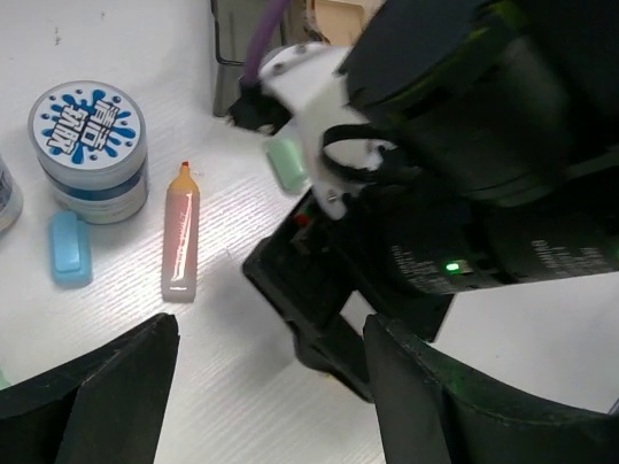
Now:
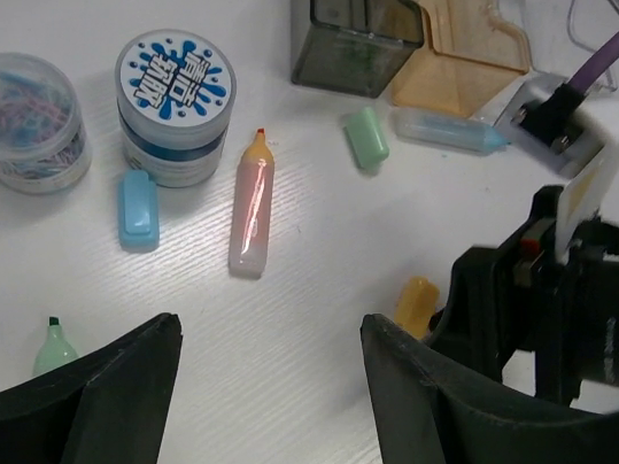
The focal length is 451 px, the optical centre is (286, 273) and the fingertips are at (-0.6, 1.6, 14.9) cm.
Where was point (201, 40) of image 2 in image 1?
[110, 88]
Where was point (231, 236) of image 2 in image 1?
[163, 265]
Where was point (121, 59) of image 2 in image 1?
[33, 112]
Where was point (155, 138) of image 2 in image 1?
[73, 181]
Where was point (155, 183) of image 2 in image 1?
[85, 221]
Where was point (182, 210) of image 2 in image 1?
[114, 244]
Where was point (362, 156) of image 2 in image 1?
[285, 178]
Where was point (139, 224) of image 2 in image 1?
[69, 262]
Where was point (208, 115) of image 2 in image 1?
[119, 156]
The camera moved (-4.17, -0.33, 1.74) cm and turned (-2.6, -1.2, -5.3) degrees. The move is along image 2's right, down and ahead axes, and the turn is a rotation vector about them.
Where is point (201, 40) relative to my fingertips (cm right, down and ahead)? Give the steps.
Match in image 1: (110, 88)
Lens distortion: small
Without the rotation = (110, 88) rotated by (2.6, 1.2, 5.3) degrees = (136, 50)
Disparity in x = 136 - 201 = -65 px
Pixels from centre = 136 - 286 = -150 px
Depth = (focal length × move right - pixels from centre × move ahead) / disparity = (451 × (-4.17) - (-150) × 1.74) / (-65) = (-1880.67 - (-261)) / (-65) = -1619.67 / (-65) = 24.9 cm
Right of the camera ≈ -4.8 cm
Down from the camera ≈ -13.0 cm
From the fingertips = (right, down, depth) - fingertips = (-4.8, -13.0, 24.9) - (-0.6, 1.6, 14.9) = (-4.2, -14.6, 10.0) cm
Between the fingers? no
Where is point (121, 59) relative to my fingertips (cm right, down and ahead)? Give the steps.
Match in image 1: (33, 112)
Lens distortion: small
Without the rotation = (33, 112) rotated by (2.6, 1.2, 5.3) degrees = (58, 68)
Disparity in x = 58 - 121 = -63 px
Pixels from centre = 58 - 286 = -228 px
Depth = (focal length × move right - pixels from centre × move ahead) / disparity = (451 × (-4.17) - (-228) × 1.74) / (-63) = (-1880.67 - (-396.72)) / (-63) = -1483.95 / (-63) = 23.6 cm
Right of the camera ≈ -8.7 cm
Down from the camera ≈ -11.3 cm
From the fingertips = (right, down, depth) - fingertips = (-8.7, -11.3, 23.6) - (-0.6, 1.6, 14.9) = (-8.1, -12.9, 8.7) cm
Between the fingers? no
